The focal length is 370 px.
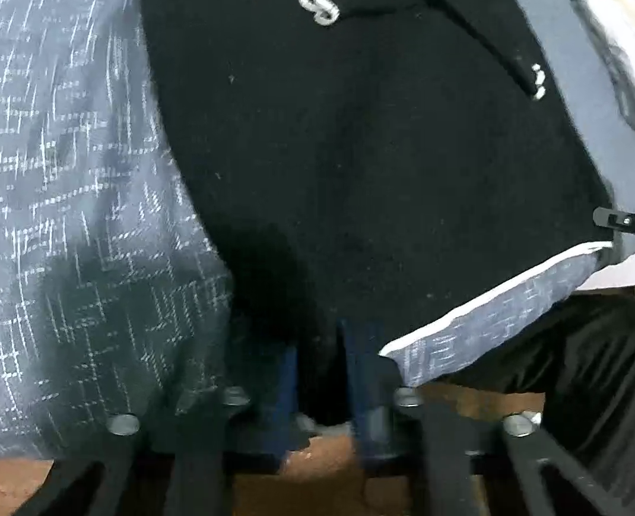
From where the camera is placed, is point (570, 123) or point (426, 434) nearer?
point (426, 434)

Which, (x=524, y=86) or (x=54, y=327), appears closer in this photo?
(x=54, y=327)

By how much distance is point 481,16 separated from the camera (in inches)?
10.41

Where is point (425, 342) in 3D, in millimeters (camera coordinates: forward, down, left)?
(179, 44, -55)

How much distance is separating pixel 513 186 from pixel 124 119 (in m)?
0.246

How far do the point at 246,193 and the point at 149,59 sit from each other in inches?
2.94

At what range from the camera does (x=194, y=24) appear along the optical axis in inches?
5.41

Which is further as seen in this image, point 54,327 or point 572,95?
point 572,95

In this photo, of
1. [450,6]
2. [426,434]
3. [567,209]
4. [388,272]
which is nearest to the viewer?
[426,434]

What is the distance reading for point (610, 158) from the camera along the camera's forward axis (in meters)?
0.407

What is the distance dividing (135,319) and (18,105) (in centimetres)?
9.7

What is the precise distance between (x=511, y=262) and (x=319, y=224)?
5.72 inches

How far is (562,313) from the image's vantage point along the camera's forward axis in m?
0.423

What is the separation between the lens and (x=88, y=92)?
0.375 ft

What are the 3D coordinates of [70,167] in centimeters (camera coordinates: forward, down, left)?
(11.1, -3.2, 9.2)

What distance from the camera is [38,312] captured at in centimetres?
9.9

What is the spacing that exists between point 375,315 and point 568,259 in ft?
0.747

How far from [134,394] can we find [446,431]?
105mm

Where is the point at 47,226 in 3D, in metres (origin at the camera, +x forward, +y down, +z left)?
(0.105, -0.009, 0.096)

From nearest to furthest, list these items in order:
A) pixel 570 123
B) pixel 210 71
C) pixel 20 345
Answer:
pixel 20 345, pixel 210 71, pixel 570 123

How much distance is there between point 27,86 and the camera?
10.0cm

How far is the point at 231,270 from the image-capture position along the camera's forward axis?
0.141 metres

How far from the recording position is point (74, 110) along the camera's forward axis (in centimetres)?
11.1
